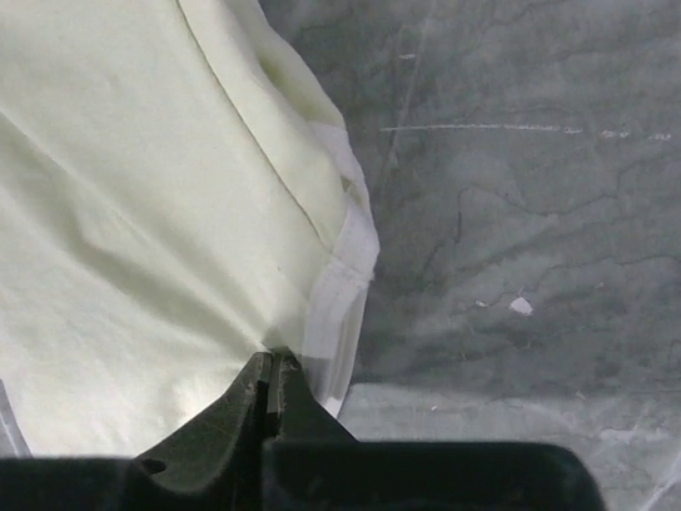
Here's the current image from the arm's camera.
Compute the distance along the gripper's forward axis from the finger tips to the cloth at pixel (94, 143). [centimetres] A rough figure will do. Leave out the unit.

3

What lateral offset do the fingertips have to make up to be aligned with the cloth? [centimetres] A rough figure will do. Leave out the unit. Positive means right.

-4

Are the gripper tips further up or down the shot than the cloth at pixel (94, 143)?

down

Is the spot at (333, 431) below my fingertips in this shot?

yes

